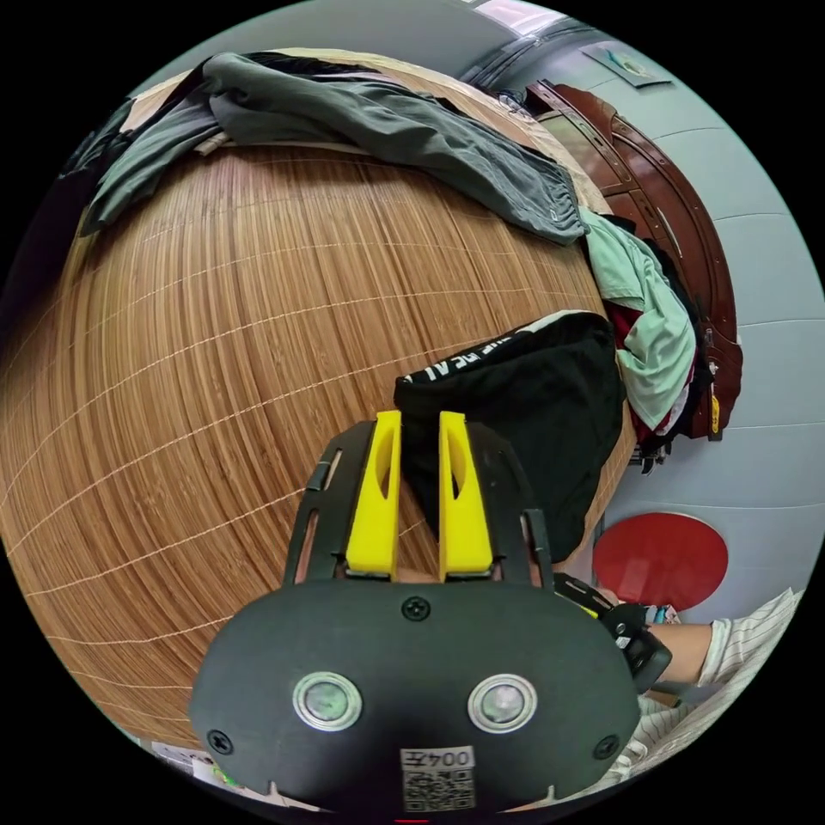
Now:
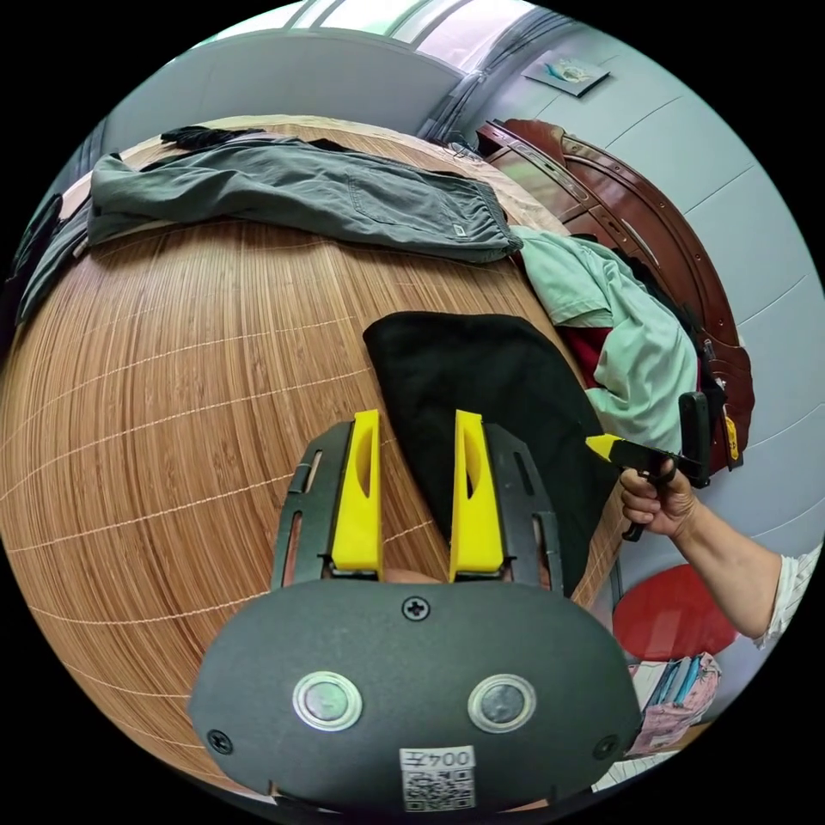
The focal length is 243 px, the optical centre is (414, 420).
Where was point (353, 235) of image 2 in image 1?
[513, 219]
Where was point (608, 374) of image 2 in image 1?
[634, 343]
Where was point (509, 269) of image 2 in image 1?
[575, 248]
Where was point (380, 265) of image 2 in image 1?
[524, 245]
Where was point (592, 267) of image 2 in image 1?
[636, 262]
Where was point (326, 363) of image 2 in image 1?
[524, 318]
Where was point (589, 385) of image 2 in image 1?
[619, 347]
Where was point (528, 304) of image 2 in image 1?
[585, 279]
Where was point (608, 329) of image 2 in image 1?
[640, 313]
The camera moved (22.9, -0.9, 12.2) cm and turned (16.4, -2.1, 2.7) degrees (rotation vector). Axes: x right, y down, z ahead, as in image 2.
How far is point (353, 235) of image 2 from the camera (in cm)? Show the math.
In image 1: (513, 219)
Lens distortion: too large to triangulate
Estimated depth: about 23.6 cm
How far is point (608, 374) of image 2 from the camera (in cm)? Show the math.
In image 1: (634, 343)
Lens distortion: too large to triangulate
Estimated depth: about 33.9 cm
